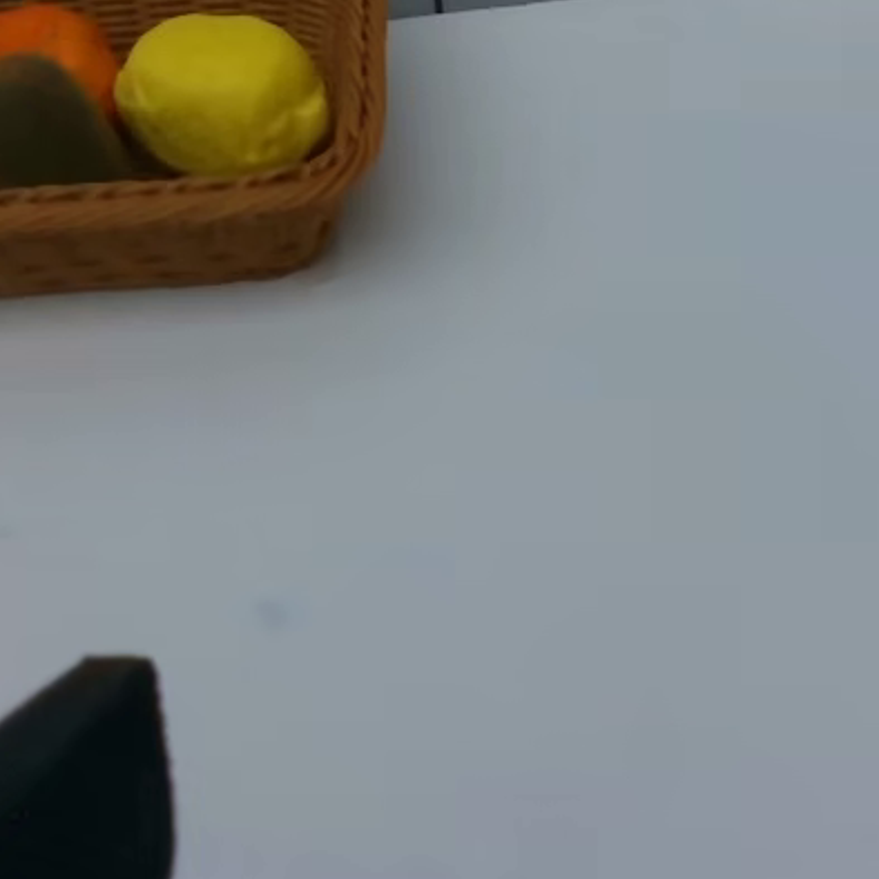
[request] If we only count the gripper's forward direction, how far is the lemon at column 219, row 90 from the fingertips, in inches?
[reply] About 16 inches.
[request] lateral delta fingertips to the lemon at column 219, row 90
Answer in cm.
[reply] Left by 14 centimetres.
